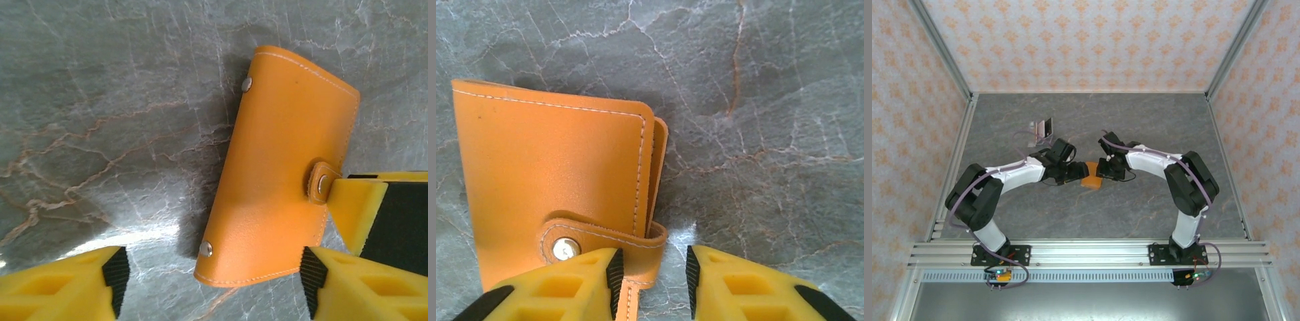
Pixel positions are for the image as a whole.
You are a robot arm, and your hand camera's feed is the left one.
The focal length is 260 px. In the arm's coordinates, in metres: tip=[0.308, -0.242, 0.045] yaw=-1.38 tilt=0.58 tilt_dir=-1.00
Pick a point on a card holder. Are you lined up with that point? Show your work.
Card holder: at (281, 167)
Where the gripper would land: (177, 222)
Error right in the image ≈ 0.043 m
Error up in the image ≈ 0.024 m
Image right, in the arm's axes = (cos(yaw), sin(yaw)) = (cos(-1.38), sin(-1.38)) = (0.190, -0.982)
Image up, in the arm's axes = (-sin(yaw), cos(yaw)) = (0.982, 0.190)
Move = error right × image right + error up × image up = 0.043 × (0.190, -0.982) + 0.024 × (0.982, 0.190) = (0.032, -0.038) m
Goal = tip + move = (0.308, -0.242) + (0.032, -0.038) = (0.340, -0.280) m
Distance to move = √(0.032² + (-0.038)²) = 0.050 m
Lined up (within 0.02 m)? 0.050 ≥ 0.02, so no
